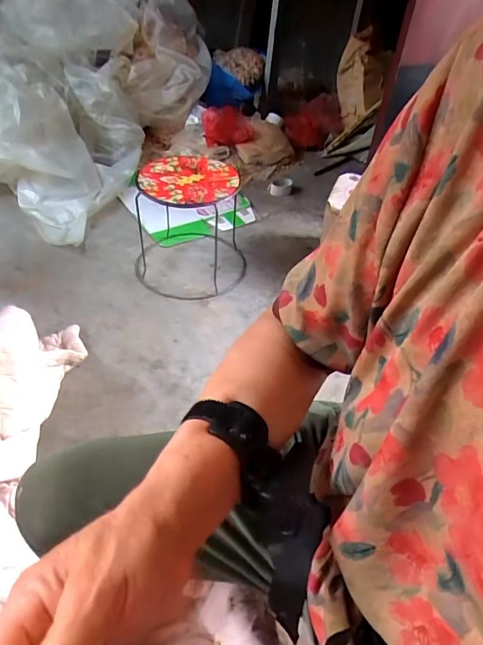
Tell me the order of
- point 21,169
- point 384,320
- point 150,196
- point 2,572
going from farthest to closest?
1. point 21,169
2. point 150,196
3. point 2,572
4. point 384,320

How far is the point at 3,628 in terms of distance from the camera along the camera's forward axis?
0.608 feet

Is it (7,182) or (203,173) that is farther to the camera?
(7,182)

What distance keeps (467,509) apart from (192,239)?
1.38 metres

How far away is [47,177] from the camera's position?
1.54m

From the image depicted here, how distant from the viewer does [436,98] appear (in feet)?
0.68

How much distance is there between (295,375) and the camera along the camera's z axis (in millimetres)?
348

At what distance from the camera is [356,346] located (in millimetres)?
306

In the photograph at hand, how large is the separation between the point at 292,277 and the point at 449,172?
0.18m

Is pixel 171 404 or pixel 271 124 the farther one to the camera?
pixel 271 124

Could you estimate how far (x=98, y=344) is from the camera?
1109mm

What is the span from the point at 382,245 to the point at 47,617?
0.25 meters

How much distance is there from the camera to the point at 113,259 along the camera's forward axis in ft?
4.50

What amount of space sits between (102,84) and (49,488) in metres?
1.70

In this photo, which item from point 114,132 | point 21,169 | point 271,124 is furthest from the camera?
point 271,124

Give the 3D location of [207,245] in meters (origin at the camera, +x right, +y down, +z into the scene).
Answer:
(-0.119, -0.268, 1.495)

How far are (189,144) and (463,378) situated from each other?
194.6cm

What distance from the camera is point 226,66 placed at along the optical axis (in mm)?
2133

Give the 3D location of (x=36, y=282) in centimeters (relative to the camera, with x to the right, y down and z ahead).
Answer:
(-60.6, -11.7, 126.0)

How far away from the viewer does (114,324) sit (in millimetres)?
1160

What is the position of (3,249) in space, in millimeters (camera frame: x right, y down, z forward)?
(-753, -230, 1351)

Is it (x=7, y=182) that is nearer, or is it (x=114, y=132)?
(x=7, y=182)

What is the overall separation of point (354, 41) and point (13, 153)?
1.78m
